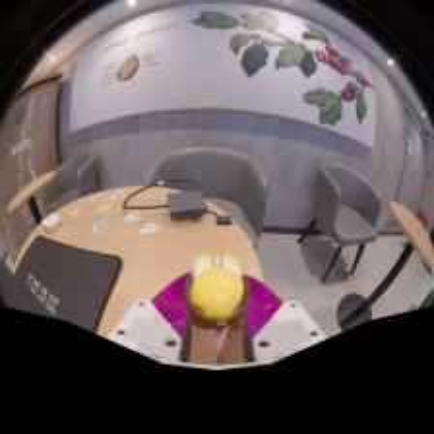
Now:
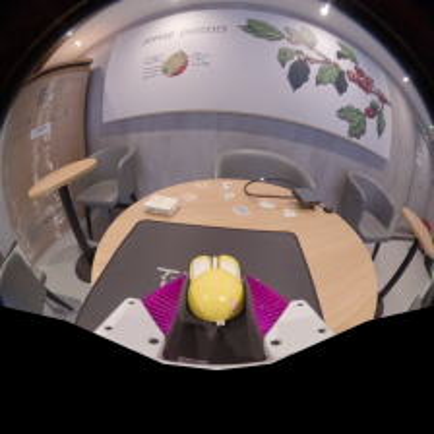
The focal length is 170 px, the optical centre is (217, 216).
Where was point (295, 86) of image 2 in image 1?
[250, 72]
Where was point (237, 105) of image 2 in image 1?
[187, 101]
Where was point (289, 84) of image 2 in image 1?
[243, 70]
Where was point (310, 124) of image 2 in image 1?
[271, 113]
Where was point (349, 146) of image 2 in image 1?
[322, 134]
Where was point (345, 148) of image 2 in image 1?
[317, 136]
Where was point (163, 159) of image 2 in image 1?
[122, 164]
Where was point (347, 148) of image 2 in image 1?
[320, 136]
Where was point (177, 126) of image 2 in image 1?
[131, 130]
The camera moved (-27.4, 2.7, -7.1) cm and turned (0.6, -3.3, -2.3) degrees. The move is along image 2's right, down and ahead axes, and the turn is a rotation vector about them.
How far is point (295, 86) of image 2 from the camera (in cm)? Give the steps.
Same point in image 1: (250, 72)
Lens distortion: too large to triangulate
Depth by eye ≈ 87.9 cm
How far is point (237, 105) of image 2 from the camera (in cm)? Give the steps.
Same point in image 1: (187, 101)
Lens distortion: too large to triangulate
Depth by eye ≈ 107.6 cm
